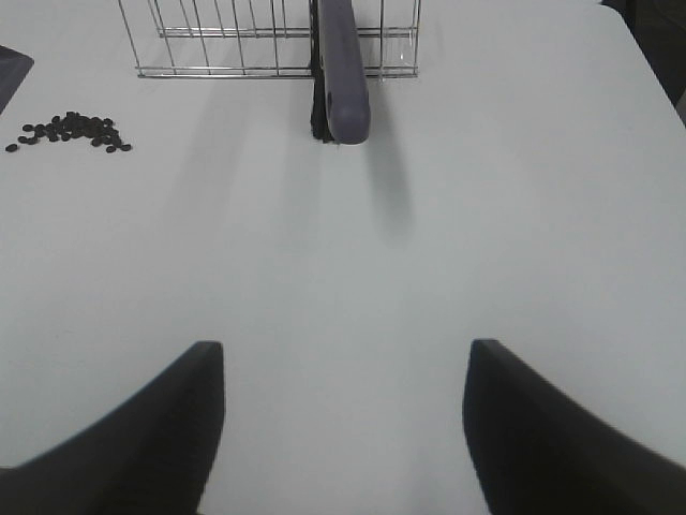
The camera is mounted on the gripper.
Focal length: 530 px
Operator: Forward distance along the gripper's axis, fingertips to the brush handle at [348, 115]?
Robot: 0.243 m.
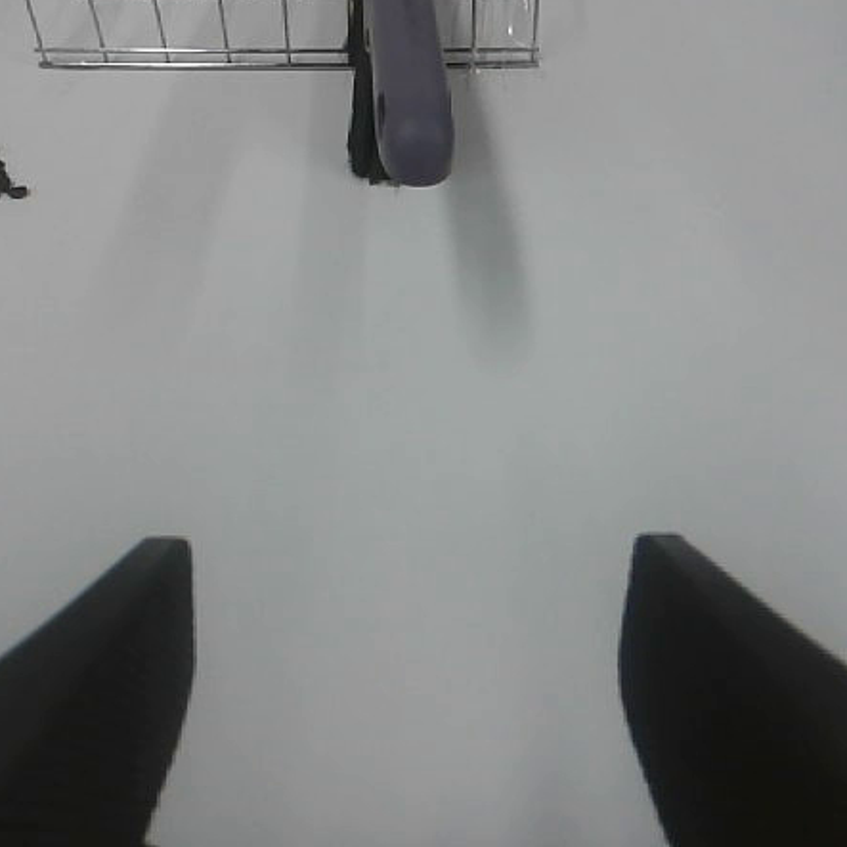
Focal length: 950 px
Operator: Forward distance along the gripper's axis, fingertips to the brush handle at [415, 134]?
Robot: 0.243 m.
